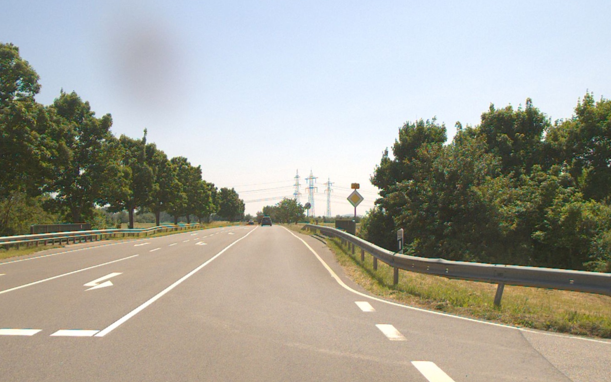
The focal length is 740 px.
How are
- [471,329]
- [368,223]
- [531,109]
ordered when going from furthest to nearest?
1. [368,223]
2. [531,109]
3. [471,329]

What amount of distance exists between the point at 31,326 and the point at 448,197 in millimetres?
29052

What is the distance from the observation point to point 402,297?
14408mm

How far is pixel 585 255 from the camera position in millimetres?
32654

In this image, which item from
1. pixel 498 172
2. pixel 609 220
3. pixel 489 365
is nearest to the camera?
pixel 489 365

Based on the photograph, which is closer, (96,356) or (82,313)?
(96,356)

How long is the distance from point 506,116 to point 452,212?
7.07 m

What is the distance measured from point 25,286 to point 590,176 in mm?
33690

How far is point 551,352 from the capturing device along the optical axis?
9.08 metres

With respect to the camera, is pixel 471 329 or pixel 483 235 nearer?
pixel 471 329

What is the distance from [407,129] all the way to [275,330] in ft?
154

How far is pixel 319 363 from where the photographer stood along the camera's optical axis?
7.86m

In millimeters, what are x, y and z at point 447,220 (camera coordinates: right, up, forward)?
(7185, -1413, 37572)

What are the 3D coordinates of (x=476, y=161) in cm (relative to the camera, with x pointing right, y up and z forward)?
(915, 147, 3984)

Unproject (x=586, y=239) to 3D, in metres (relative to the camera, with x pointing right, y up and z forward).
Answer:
(12.26, -2.03, 32.68)

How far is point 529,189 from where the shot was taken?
37004 millimetres

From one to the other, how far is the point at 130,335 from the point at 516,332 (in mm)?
5405

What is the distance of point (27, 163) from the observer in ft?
117

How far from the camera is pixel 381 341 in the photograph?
30.7 ft

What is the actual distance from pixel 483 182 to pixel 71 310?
97.4 ft

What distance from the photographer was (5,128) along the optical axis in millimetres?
32422

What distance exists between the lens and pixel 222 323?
10813 mm

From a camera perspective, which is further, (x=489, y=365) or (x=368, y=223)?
(x=368, y=223)
